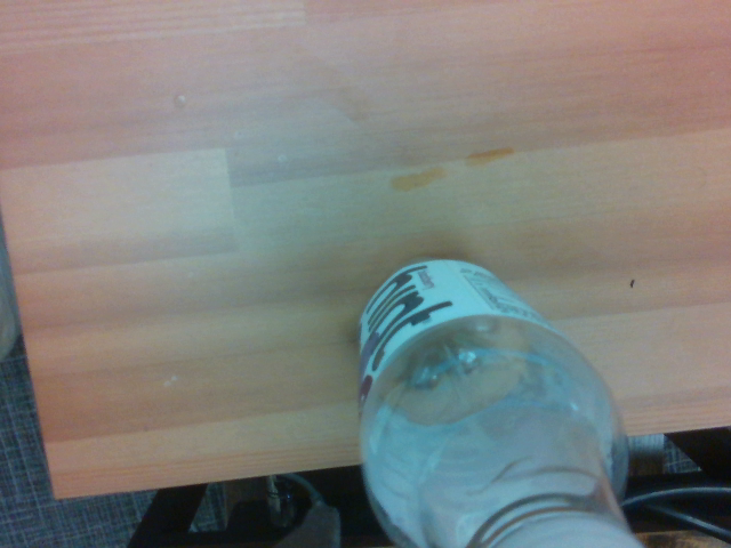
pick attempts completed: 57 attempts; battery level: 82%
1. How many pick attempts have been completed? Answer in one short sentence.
57 pick attempts have been completed.
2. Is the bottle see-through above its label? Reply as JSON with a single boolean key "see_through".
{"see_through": true}
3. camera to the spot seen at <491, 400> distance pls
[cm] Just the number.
16.9
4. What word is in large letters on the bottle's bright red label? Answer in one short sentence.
The label is white, not bright red, and its large letters read "hint".
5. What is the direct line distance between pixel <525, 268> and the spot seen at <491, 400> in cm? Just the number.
13.8
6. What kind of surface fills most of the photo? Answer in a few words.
a wooden tabletop
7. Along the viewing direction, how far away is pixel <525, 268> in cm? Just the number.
29.8
